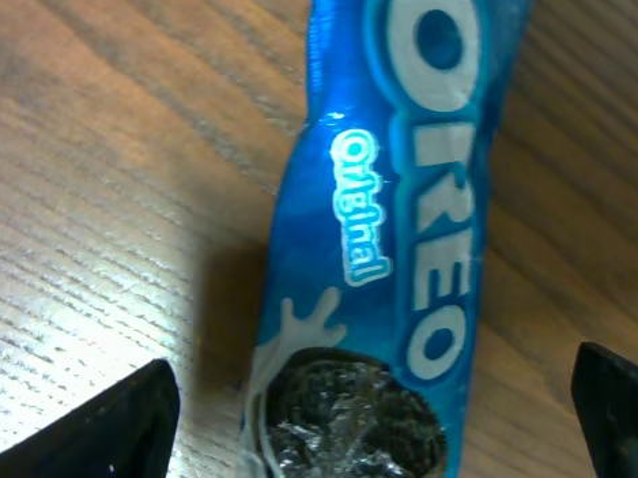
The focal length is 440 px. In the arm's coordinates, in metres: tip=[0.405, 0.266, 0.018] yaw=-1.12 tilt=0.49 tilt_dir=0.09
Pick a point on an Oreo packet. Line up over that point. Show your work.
Oreo packet: at (359, 377)
Where the gripper would land: (361, 392)
Gap right in the image ≈ 0.000 m
Gap up in the image ≈ 0.004 m
Image right, in the arm's axes = (cos(yaw), sin(yaw)) = (cos(-1.12), sin(-1.12)) = (0.436, -0.900)
Image up, in the arm's axes = (-sin(yaw), cos(yaw)) = (0.900, 0.436)
Move = gap right × image right + gap up × image up = 0.000 × (0.436, -0.900) + 0.004 × (0.900, 0.436) = (0.004, 0.002) m
Goal = tip + move = (0.405, 0.266) + (0.004, 0.002) = (0.409, 0.268) m
Distance to move = √(0.004² + 0.002²) = 0.004 m
Already lined up (within 0.02 m)? 0.004 < 0.02, so yes
